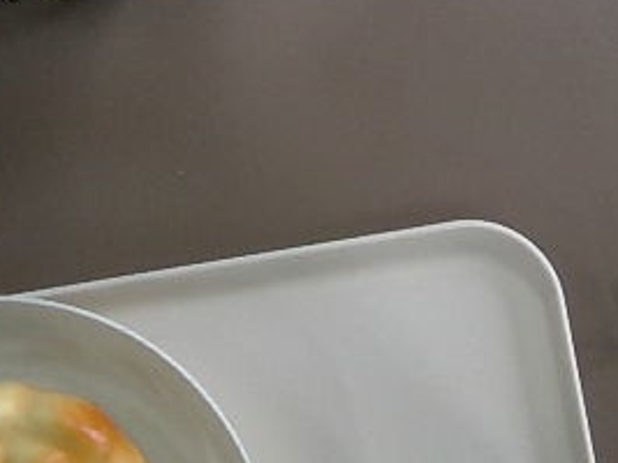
the depth at the spot at pixel [114, 98]? [millimetres]
421 mm
Find the distance between the spot at pixel [313, 292] and the camera. [millimetres]
399 mm
What depth would a depth sensor at the camera report for the spot at pixel [31, 207]? [millimetres]
418 mm
How far away from the viewer does the spot at pixel [415, 156] sit? [millimetres]
405 mm
